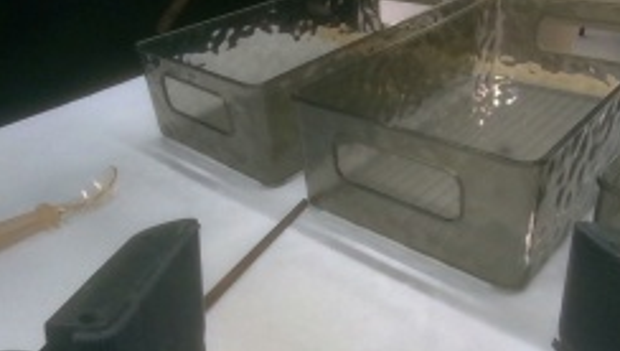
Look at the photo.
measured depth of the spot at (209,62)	49 cm
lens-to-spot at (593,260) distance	9 cm
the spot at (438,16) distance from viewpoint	46 cm
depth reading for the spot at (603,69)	44 cm
